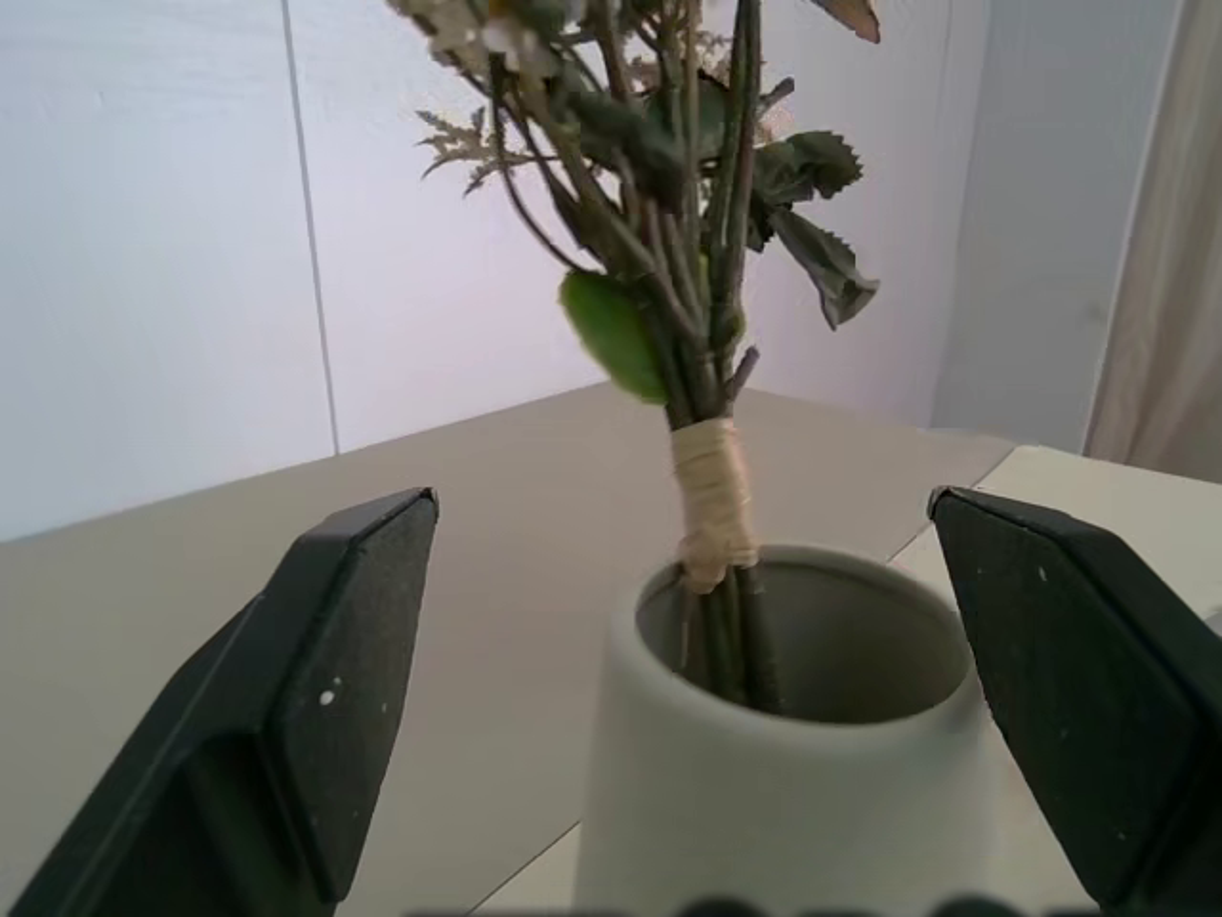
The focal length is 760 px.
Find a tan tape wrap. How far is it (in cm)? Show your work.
Location: (711, 467)
Opposite edges: (699, 423), (722, 578)
Span in pixels = √((722 - 699)² + (578 - 423)²) = 157 px
True span ≈ 2.7 cm
Depth = focal length × true span / span in pixels = 760 × 2.7 / 157 = 13.1 cm
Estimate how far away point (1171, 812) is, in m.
0.062
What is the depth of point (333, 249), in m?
0.566
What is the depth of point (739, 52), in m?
0.120
